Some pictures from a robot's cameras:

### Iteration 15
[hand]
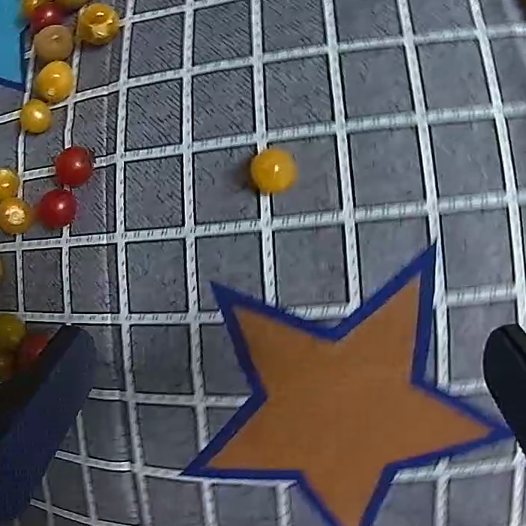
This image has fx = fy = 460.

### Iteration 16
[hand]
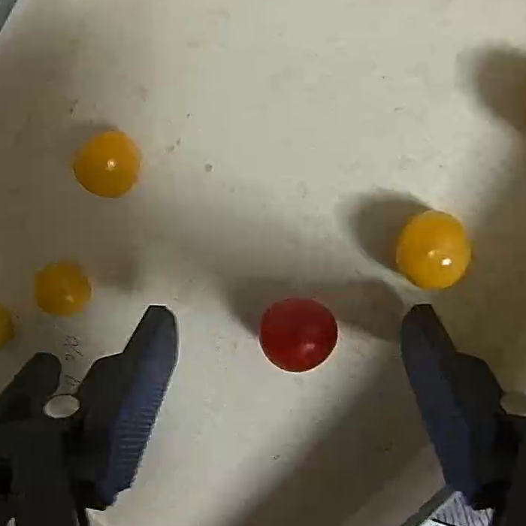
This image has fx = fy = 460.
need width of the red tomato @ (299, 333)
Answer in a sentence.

It's about 2.2 cm across.

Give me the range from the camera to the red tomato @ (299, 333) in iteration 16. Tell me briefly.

Somewhere near 12.1 cm.

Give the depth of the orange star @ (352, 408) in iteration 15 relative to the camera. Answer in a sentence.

The orange star @ (352, 408) in iteration 15 sits about 20.2 cm away.

